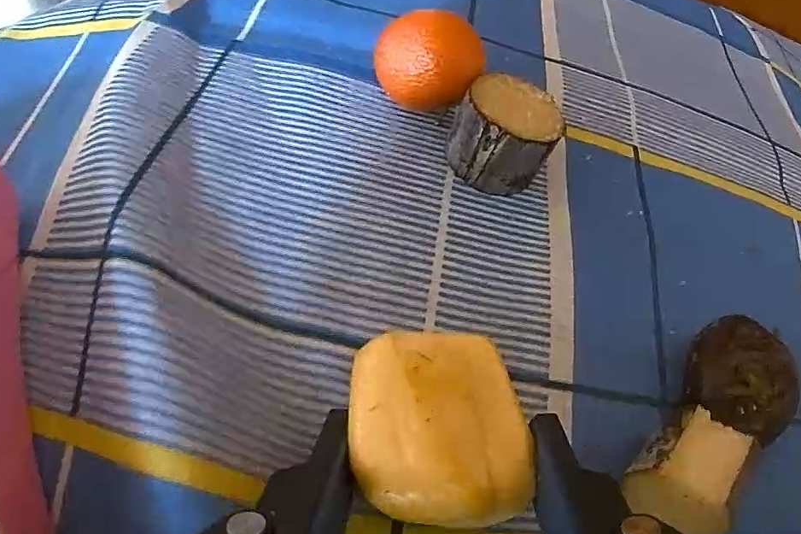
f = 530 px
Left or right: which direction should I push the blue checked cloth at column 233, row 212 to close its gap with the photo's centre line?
right
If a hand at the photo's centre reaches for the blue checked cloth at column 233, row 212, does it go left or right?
left
